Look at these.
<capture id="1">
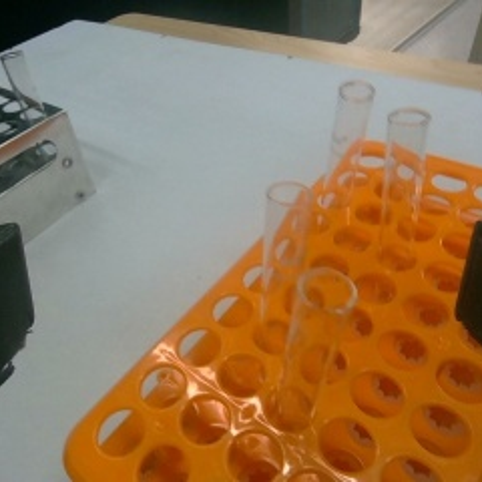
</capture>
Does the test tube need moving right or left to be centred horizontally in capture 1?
Left.
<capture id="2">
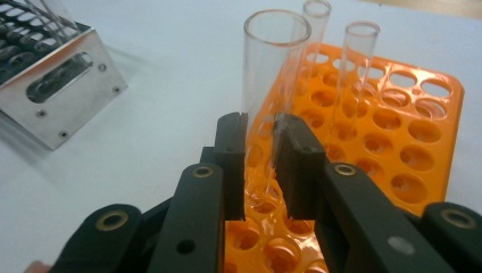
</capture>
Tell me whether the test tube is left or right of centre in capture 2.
Right.
